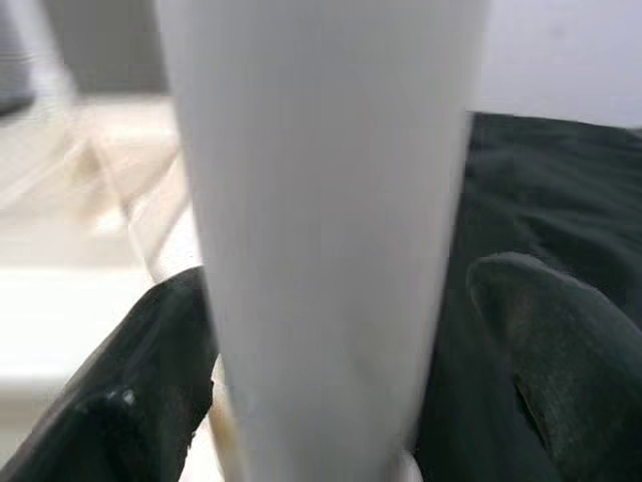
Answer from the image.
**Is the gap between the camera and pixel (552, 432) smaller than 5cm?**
No.

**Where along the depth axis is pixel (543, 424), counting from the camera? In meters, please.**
The depth is 0.068m.

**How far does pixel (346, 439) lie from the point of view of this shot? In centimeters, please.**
Maybe 7.4cm.

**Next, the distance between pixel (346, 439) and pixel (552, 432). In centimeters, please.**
roughly 3.4cm

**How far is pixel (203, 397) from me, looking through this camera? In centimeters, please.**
Its depth is about 7.1cm.

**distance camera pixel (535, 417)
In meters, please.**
It's 0.070m away.

